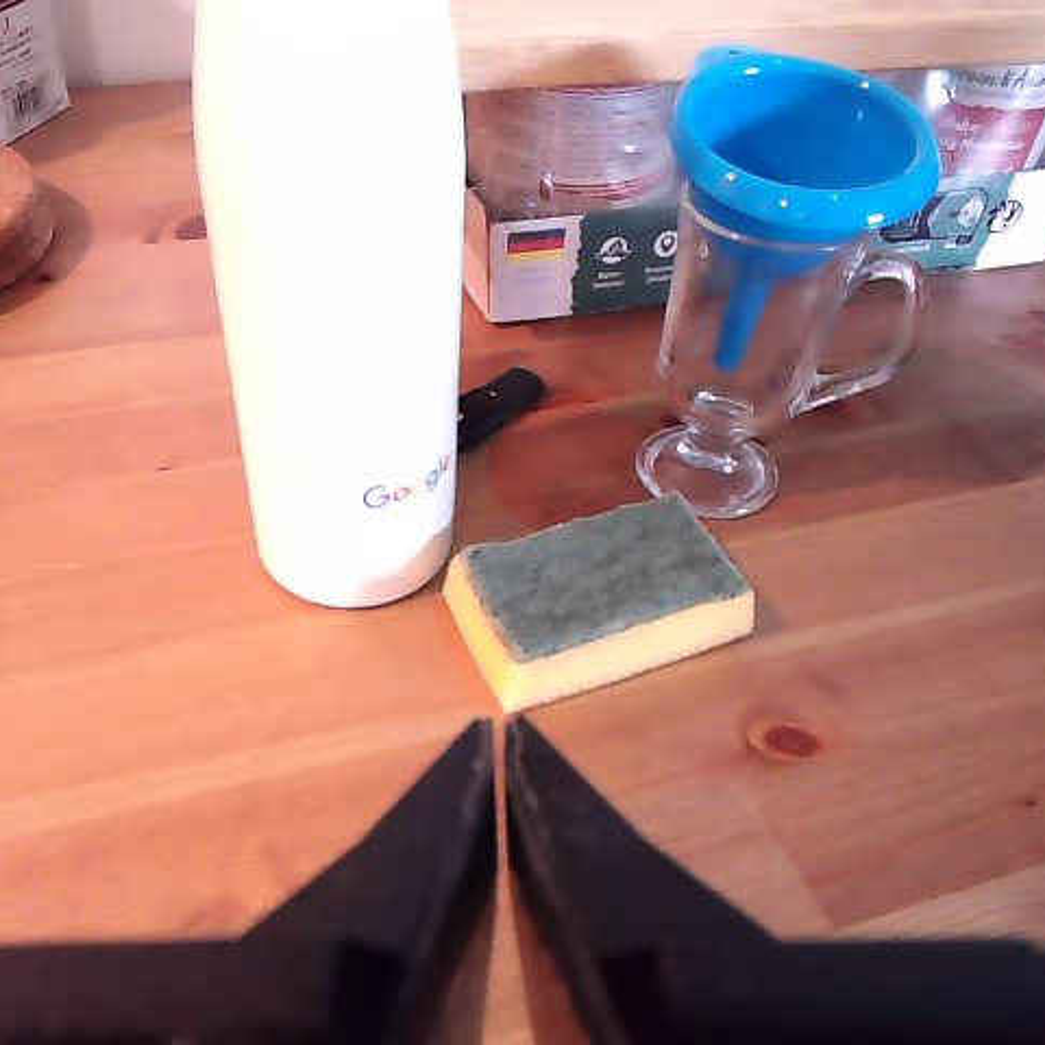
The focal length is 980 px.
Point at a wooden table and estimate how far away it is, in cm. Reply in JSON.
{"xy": [83, 654], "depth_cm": 31.4}
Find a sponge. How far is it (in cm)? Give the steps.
Pixel: (599, 597)
Edge pixels: (464, 637), (730, 561)
Span in pixels = √((730 - 464)² + (637 - 561)²) = 277 px
Physical span ≈ 8.6 cm
Distance from the camera = focal length × physical span / span in pixels = 980 × 8.6 / 277 = 30.4 cm
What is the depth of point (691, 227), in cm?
31.6
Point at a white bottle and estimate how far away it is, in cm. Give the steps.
Pixel: (332, 286)
Edge pixels: (218, 304), (460, 304)
Span in pixels = 460 - 218 = 242 px
Physical span ≈ 6.5 cm
Distance from the camera = focal length × physical span / span in pixels = 980 × 6.5 / 242 = 26.3 cm
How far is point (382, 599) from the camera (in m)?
0.327
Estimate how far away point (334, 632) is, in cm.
31.8
